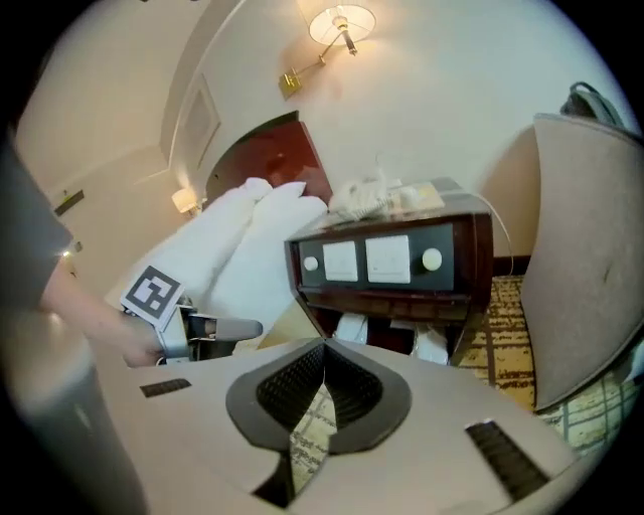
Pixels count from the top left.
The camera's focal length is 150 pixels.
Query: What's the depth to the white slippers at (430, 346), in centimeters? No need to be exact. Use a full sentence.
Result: The distance from the camera to the white slippers at (430, 346) is 34 centimeters.
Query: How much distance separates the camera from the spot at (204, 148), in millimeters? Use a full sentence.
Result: The spot at (204, 148) sits 1023 millimeters from the camera.
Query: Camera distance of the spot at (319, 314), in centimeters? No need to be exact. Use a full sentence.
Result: The distance from the camera to the spot at (319, 314) is 55 centimeters.
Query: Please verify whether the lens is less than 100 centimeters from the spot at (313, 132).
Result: yes
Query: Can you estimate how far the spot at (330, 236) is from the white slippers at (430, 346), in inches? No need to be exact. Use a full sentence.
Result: Taking depth into account, the white slippers at (430, 346) and the spot at (330, 236) are 16 inches apart.
